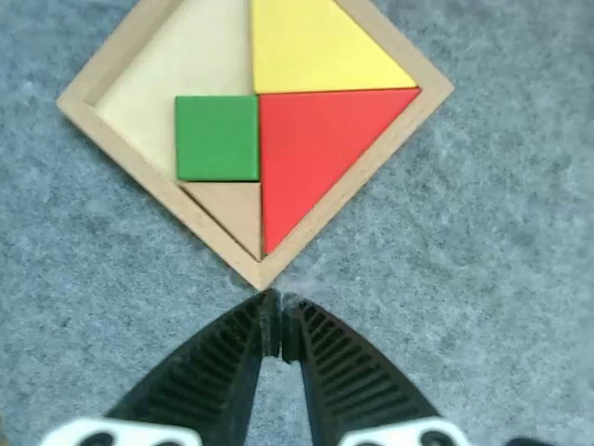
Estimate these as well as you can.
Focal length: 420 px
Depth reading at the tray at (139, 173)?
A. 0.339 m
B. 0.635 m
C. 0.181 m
C
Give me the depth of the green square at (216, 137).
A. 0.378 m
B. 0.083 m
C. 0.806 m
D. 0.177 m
D
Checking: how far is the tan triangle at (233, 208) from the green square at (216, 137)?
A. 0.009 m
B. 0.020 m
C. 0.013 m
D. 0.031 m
D
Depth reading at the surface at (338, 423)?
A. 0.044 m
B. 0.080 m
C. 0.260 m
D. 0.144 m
B
